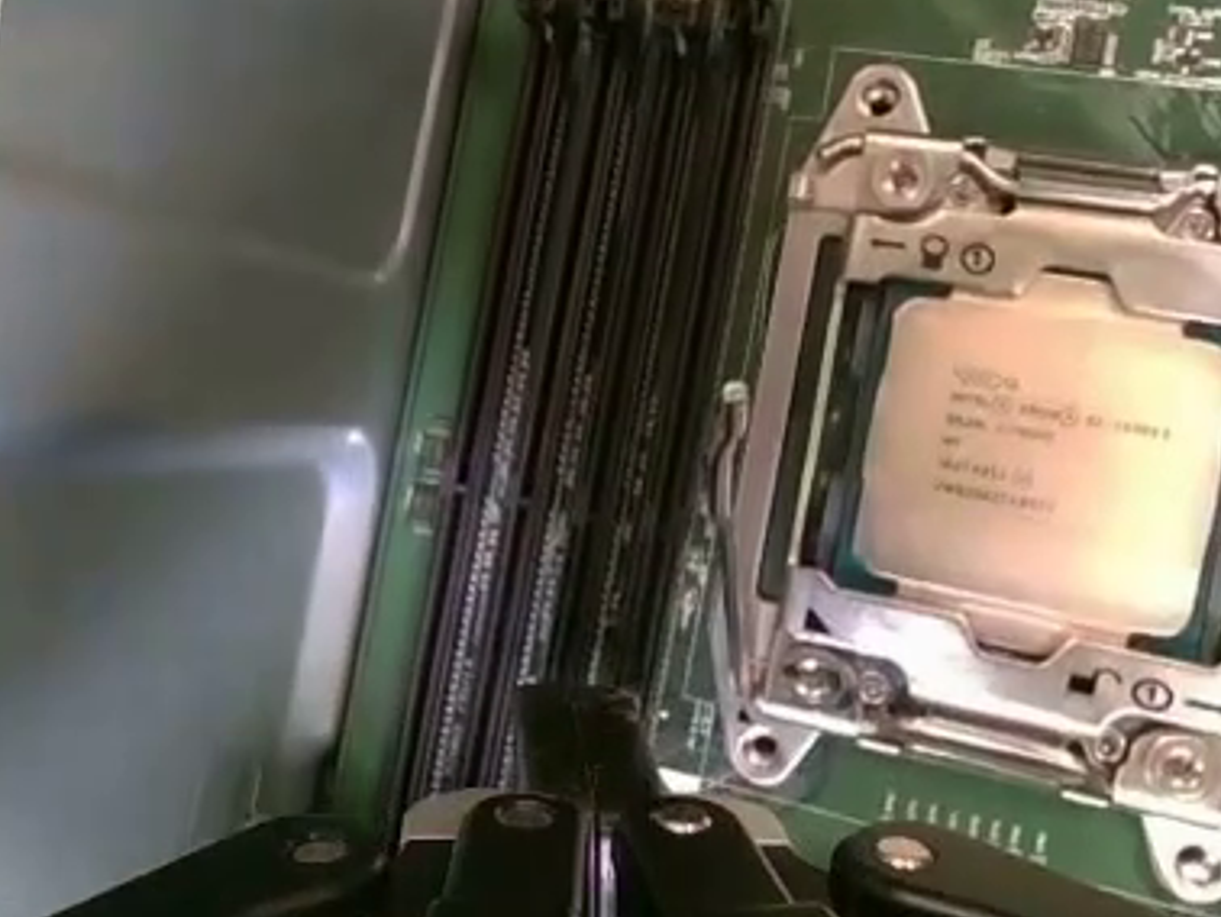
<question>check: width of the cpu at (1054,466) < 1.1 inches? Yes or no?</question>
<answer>no</answer>
